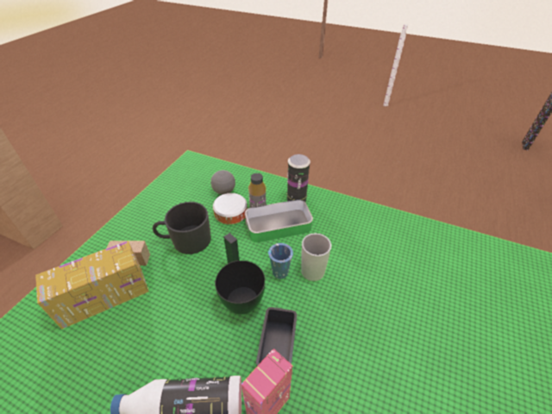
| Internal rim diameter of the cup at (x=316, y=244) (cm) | 5.5 |
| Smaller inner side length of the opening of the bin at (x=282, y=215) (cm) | 7.9 |
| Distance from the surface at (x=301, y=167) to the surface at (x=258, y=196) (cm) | 12.5 |
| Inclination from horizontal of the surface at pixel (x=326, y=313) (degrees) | 0 |
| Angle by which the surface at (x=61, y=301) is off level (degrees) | 90 |
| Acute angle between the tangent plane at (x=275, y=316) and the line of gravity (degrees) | 0 |
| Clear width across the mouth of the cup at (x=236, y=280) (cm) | 9.3 |
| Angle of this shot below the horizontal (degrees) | 44 |
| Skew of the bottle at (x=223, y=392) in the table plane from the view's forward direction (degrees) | 87 |
